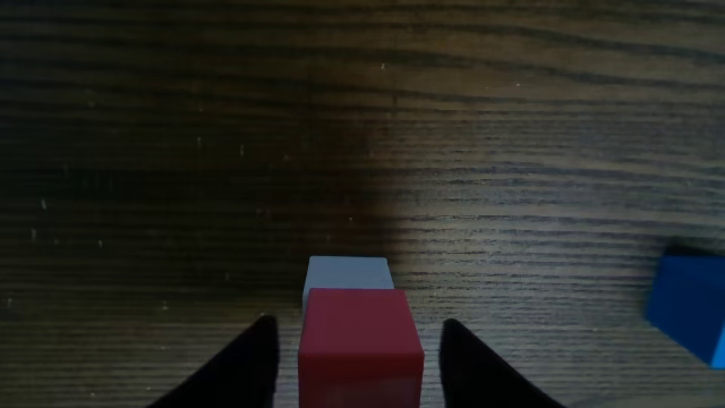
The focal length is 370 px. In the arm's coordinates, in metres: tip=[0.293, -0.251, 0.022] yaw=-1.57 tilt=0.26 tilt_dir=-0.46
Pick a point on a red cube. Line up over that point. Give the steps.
Red cube: at (361, 351)
Going straight down, the gripper lands at: (355, 340)
Offset right in the picture ≈ 0.000 m
Offset up in the picture ≈ 0.010 m (as if seen from straight overhead; perspective puts the point's pixel below the landing spot)
Picture right, in the arm's axes = (cos(yaw), sin(yaw)) = (cos(-1.57), sin(-1.57)) = (0.001, -1.000)
Picture up, in the arm's axes = (-sin(yaw), cos(yaw)) = (1.000, 0.001)
Move = offset right * picture right + offset up * picture up = 0.000 * (0.001, -1.000) + 0.010 * (1.000, 0.001) = (0.010, 0.000) m
Target = tip + move = (0.293, -0.251) + (0.010, 0.000) = (0.303, -0.251) m
Length of the move = sqrt(0.010^2 + 0.000^2) = 0.010 m
Lined up to begin with (within 0.02 m)? 0.010 < 0.02, so yes
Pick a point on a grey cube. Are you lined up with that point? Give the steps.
Grey cube: at (348, 272)
Going straight down, the gripper lands at: (355, 340)
Offset right in the picture ≈ -0.002 m
Offset up in the picture ≈ 0.011 m
Picture right, in the arm's axes = (cos(yaw), sin(yaw)) = (cos(-1.57), sin(-1.57)) = (0.001, -1.000)
Picture up, in the arm's axes = (-sin(yaw), cos(yaw)) = (1.000, 0.001)
Move = offset right * picture right + offset up * picture up = -0.002 * (0.001, -1.000) + 0.011 * (1.000, 0.001) = (0.011, 0.002) m
Target = tip + move = (0.293, -0.251) + (0.011, 0.002) = (0.304, -0.249) m
Length of the move = sqrt(0.011^2 + 0.002^2) = 0.011 m
Lined up (within 0.02 m)? 0.011 < 0.02, so yes
